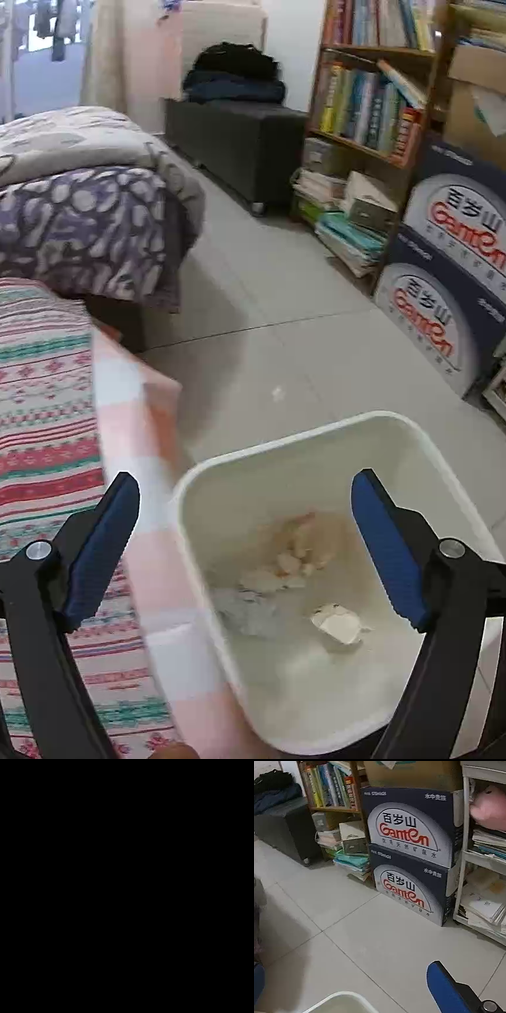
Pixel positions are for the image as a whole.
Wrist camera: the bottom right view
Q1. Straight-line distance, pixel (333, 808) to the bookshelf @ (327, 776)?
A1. 182 mm

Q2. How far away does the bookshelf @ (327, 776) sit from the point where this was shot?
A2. 892 mm

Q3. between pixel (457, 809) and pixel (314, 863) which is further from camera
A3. pixel (314, 863)

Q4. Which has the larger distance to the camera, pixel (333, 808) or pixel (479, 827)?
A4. pixel (333, 808)

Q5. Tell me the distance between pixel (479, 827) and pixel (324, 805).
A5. 806 mm

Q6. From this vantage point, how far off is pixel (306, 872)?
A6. 1210 mm

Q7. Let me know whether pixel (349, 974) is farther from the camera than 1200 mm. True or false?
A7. false

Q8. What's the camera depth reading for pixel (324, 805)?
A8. 1029 mm

